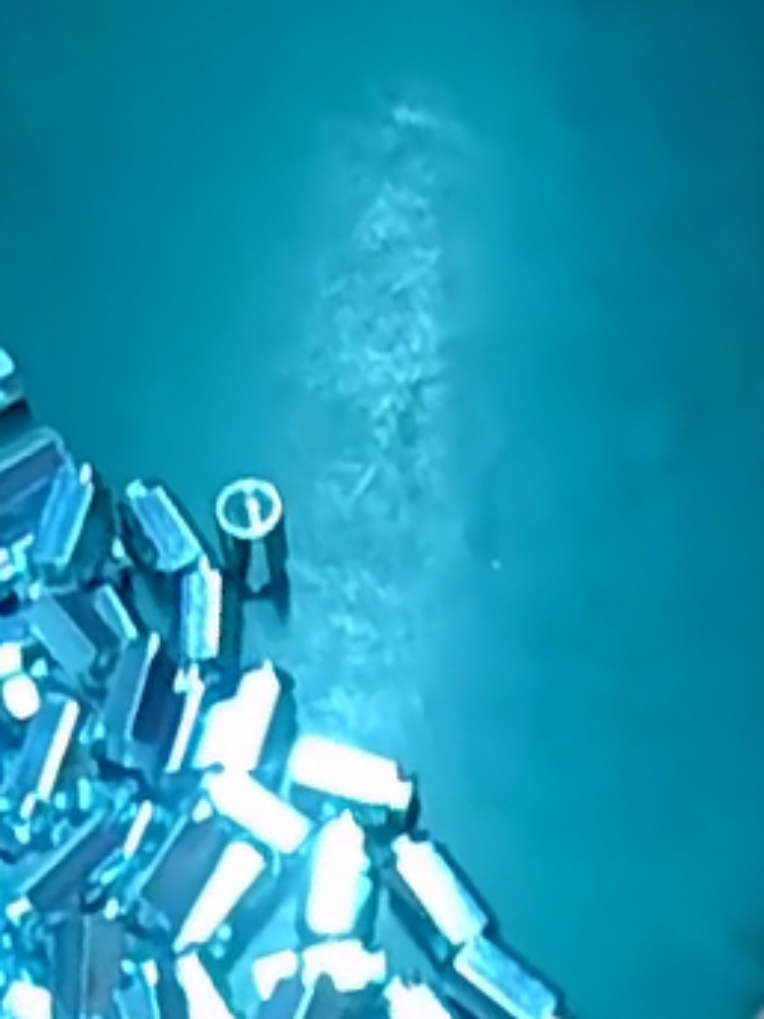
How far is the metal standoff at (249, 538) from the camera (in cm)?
31.3
